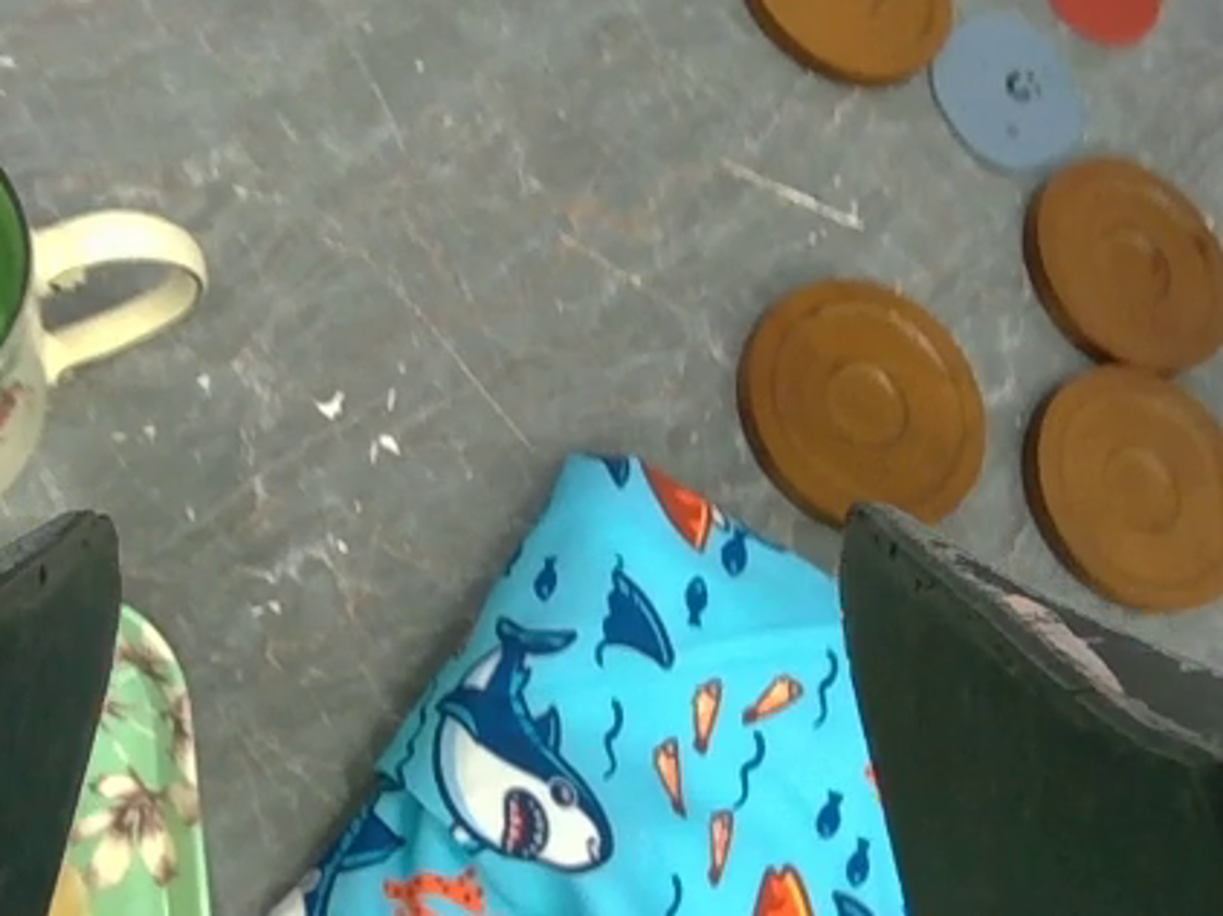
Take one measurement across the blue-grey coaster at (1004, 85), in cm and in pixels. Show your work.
Physical size: about 8.1 cm
Edge pixels: (963, 24), (1051, 164)
Apparent size = sqrt((1051 - 963)^2 + (164 - 24)^2) = 165 px
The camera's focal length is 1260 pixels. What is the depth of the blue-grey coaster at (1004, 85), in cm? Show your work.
Depth = focal length * physical size / apparent size = 1260 * 8.1 / 165 = 61.9 cm
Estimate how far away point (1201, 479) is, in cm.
54.6
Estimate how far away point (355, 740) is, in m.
0.420
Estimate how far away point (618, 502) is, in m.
0.435
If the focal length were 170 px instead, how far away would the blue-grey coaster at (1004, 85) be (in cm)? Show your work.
Depth = focal length * physical size / apparent size = 170 * 8.1 / 165 = 8.3 cm
